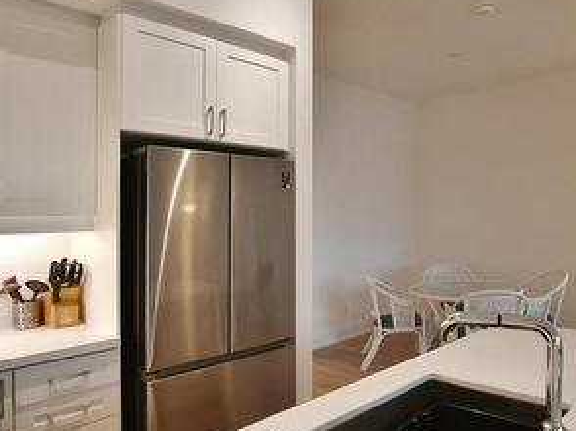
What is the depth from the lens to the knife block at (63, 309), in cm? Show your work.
Opposite edges: (41, 304), (84, 304)
Physical size parallel to the image plane ≈ 19.1 cm
Apparent size = 84 − 41 = 43 px
Focal length ≈ 480 px
Distance = focal length × physical size / apparent size = 480 × 19.1 / 43 = 213.2 cm
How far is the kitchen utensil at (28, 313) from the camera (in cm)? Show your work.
Opposite edges: (11, 314), (42, 314)
Physical size parallel to the image plane ≈ 13.7 cm
Apparent size = 42 − 11 = 31 px
Distance = focal length × physical size / apparent size = 480 × 13.7 / 31 = 212.1 cm
